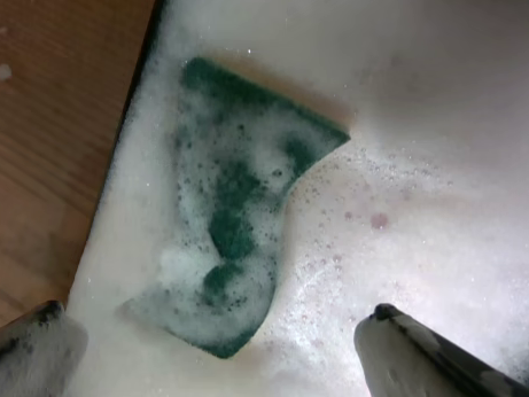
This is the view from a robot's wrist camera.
To point straight at the foamy sponge at (251, 139), the robot's hand shifts in its camera picture up.
Measured against the claw, the foamy sponge at (251, 139) lies right.
